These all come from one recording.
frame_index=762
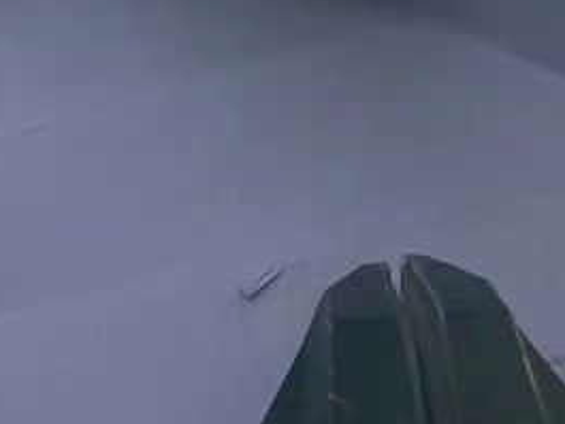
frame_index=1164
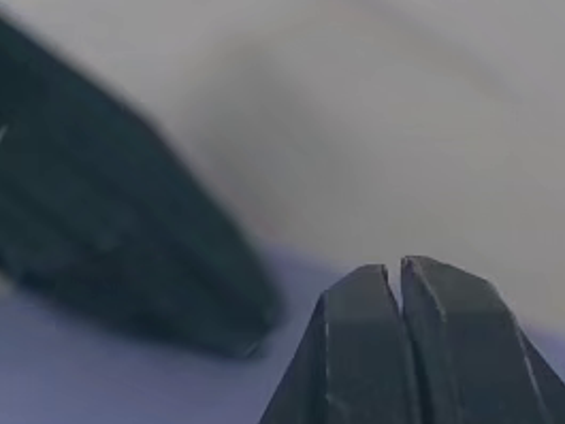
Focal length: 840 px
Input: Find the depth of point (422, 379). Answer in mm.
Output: 70
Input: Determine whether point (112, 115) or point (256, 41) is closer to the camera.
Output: point (112, 115)
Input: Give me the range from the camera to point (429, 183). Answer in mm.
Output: 150
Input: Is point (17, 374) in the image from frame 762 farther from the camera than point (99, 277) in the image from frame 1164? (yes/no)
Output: no
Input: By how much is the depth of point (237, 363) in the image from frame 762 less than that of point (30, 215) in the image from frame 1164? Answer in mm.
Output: 28
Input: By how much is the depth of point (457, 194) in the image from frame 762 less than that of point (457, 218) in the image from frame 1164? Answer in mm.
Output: 28
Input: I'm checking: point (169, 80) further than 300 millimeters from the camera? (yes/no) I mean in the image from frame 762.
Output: no
